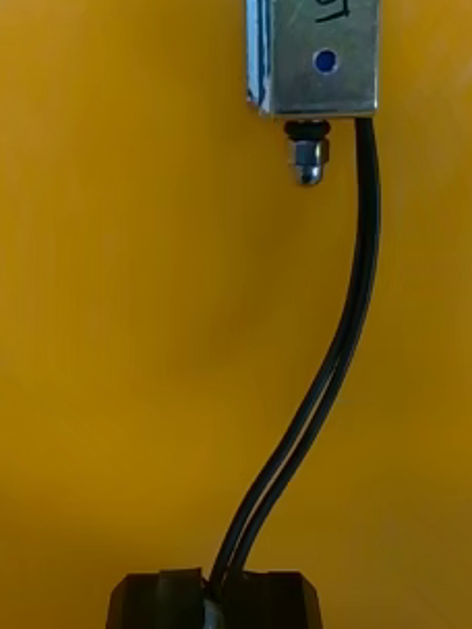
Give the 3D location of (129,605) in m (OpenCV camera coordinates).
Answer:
(-0.012, 0.033, 0.098)

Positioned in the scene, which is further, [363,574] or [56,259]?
[363,574]

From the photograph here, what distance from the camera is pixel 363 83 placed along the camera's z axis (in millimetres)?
96

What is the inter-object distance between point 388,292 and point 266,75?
43 mm

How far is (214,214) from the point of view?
116mm

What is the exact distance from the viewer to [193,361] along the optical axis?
12.5 centimetres

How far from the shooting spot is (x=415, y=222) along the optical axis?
120mm

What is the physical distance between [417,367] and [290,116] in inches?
1.99

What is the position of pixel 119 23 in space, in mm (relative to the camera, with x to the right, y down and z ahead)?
(-16, -39, 104)

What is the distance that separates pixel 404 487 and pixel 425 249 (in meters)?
0.041

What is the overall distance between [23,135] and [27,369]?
0.035 metres

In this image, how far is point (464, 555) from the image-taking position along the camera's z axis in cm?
14.5

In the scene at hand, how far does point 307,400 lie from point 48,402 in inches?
1.53

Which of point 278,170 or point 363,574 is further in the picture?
point 363,574

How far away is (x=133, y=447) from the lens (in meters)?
0.129

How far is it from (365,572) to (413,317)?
4.6cm

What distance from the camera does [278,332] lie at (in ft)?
0.409

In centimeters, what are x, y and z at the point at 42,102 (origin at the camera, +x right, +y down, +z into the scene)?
(-2.6, -2.9, 10.7)

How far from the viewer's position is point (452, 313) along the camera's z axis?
12.7cm

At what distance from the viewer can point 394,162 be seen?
0.116 metres
